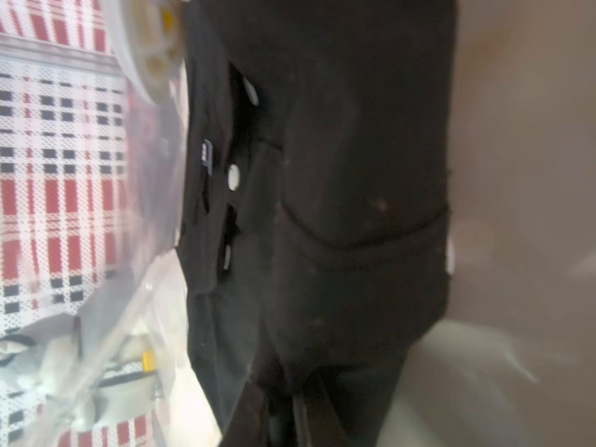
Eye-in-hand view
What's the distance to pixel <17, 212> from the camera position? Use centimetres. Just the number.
52
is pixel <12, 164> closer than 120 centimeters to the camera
Yes.
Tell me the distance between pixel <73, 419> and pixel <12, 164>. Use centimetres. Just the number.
46
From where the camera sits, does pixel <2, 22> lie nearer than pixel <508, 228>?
No.
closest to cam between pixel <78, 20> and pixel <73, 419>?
pixel <73, 419>
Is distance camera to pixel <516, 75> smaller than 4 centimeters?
No.
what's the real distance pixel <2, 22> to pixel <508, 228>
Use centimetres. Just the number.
82
